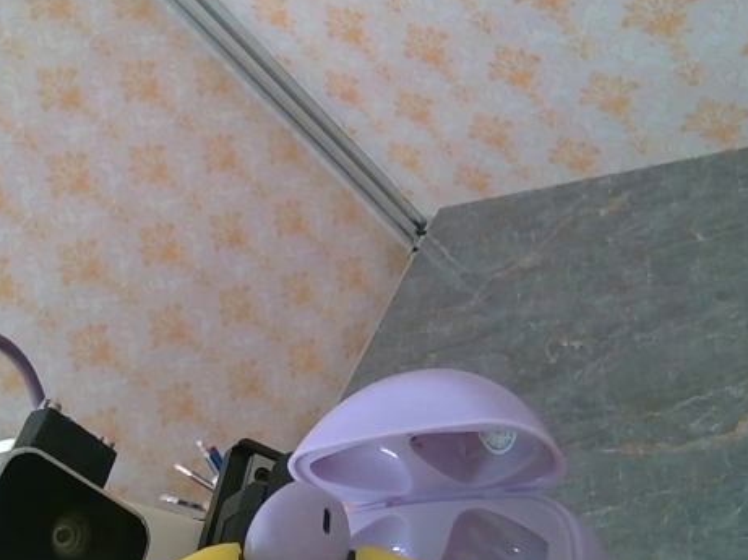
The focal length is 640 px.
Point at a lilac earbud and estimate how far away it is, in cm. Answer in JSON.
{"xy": [299, 539], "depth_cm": 8.4}
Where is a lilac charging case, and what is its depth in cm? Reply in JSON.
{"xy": [438, 463], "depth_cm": 10.8}
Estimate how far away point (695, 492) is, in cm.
43.7
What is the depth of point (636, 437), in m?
0.490
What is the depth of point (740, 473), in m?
0.423
